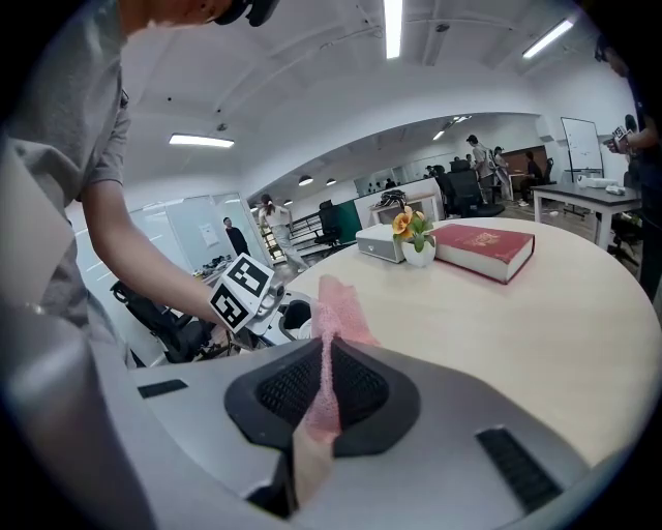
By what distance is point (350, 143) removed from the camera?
2.76 m

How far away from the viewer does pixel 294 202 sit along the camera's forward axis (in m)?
5.27

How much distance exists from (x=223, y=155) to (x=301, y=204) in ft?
9.33

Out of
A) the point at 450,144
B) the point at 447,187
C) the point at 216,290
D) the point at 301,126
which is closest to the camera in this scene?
the point at 216,290

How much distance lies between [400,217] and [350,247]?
42.3 centimetres

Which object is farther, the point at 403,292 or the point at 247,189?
the point at 247,189

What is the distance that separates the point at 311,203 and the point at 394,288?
5.29 m

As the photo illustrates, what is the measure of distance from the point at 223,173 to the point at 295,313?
15.985 ft

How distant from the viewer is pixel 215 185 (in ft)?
10.19

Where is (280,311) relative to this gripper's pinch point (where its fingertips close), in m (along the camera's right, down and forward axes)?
(-0.075, 0.026, 0.134)

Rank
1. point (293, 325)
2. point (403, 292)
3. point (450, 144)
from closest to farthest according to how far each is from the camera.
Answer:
point (293, 325), point (403, 292), point (450, 144)

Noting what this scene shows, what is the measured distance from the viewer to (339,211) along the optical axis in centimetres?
331.6

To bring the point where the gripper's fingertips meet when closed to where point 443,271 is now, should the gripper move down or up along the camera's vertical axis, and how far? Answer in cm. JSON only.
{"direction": "up", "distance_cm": 3.1}

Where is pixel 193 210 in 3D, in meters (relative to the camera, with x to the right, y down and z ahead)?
(-2.968, -1.119, 2.623)

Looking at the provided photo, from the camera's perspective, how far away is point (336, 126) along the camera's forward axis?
8.652 feet

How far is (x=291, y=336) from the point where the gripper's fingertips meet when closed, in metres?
0.12

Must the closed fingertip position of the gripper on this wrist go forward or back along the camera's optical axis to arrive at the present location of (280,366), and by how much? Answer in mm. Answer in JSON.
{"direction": "back", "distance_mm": 39}

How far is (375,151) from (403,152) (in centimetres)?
84.1

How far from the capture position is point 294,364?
7.5 cm

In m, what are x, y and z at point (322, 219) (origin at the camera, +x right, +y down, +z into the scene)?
(-0.210, -0.960, 3.438)

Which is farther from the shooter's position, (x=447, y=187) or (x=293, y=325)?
(x=447, y=187)

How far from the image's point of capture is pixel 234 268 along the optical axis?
0.19 m

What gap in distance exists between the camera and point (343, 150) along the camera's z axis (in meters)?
3.16

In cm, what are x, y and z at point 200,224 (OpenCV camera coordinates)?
(-284.0, -83.0, 273.3)

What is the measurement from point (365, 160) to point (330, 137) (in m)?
1.80

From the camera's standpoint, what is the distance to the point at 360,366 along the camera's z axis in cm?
7.5
